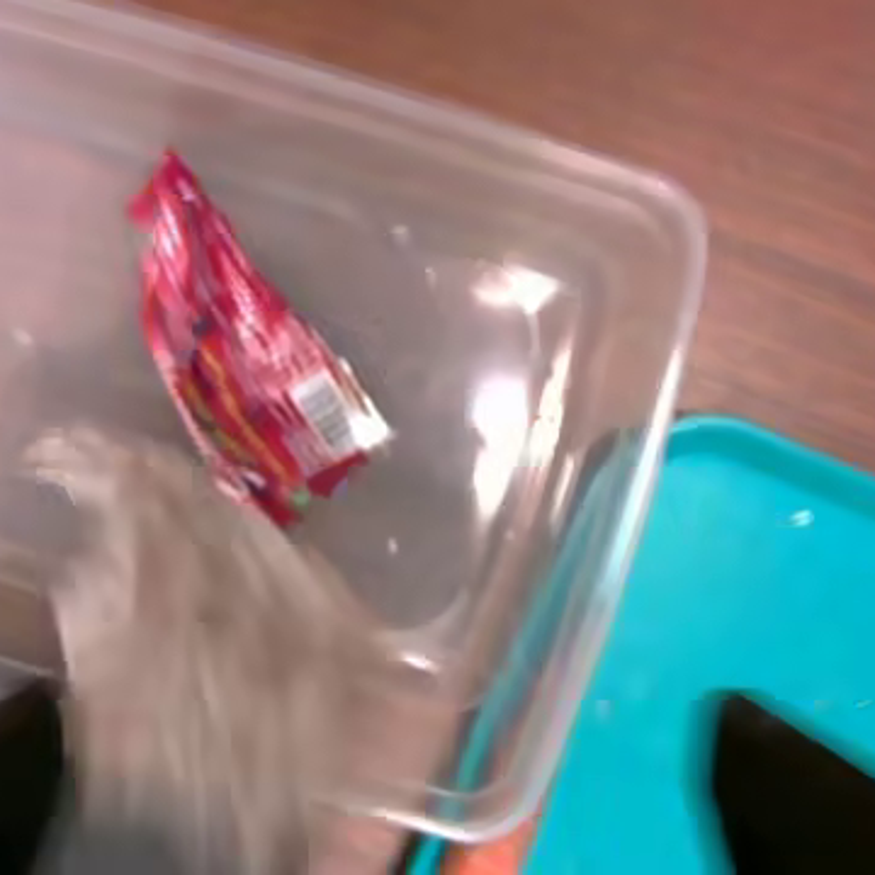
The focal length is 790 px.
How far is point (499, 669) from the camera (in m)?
0.304
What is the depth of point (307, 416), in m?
0.278
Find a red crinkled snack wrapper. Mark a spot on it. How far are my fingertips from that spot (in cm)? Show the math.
Where the fingertips would meet: pixel (380, 720), depth ≈ 9.5 cm
Red crinkled snack wrapper: pixel (244, 353), depth ≈ 27.3 cm
Forward = object depth − fingertip depth = 27.3 − 9.5 = 17.8 cm
Right of the fingertips ≈ -4.9 cm
Down from the fingertips ≈ -6.4 cm
Distance = √(forward² + right² + down²) = √(17.8² + (-4.9)² + (-6.4)²) = 19.5 cm
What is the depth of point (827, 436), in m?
0.308
